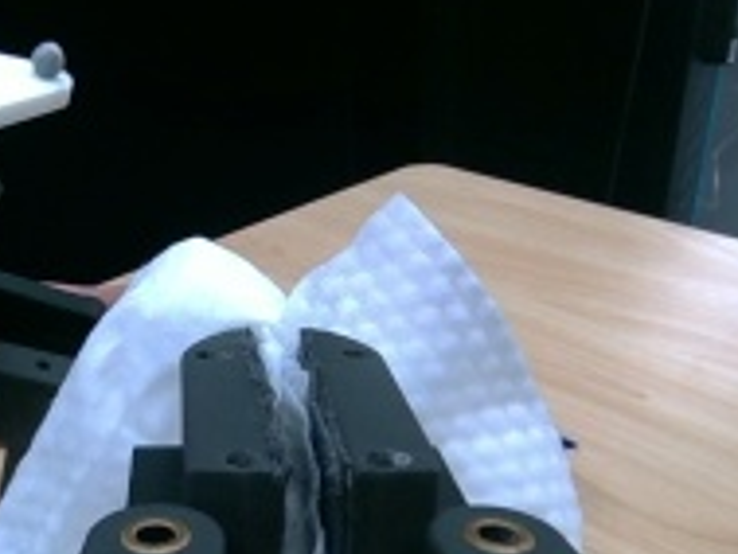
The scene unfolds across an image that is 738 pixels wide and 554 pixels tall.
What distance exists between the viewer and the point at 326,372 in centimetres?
9.6

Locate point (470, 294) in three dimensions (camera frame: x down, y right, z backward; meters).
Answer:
(0.003, 0.014, -0.131)

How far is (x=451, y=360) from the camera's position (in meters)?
0.13

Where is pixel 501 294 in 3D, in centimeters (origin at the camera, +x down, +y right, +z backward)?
(1.1, 7.2, -50.1)

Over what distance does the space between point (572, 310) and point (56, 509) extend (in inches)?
16.12

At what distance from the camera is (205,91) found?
1226 mm

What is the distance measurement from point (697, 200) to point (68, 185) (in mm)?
1099

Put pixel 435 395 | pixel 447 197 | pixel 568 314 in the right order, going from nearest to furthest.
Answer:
pixel 435 395 < pixel 568 314 < pixel 447 197

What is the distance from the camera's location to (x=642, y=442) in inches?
14.87

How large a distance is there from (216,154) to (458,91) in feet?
1.56

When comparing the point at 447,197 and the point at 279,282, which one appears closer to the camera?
the point at 279,282

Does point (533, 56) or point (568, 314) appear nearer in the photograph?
point (568, 314)

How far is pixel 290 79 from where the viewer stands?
1.36 m

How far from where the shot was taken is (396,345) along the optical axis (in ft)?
0.42

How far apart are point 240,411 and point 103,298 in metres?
0.13

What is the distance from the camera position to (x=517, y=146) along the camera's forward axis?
59.66 inches

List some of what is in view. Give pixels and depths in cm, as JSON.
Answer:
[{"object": "white wipe", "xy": [415, 341], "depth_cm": 12.9}]

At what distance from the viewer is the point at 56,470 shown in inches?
4.08
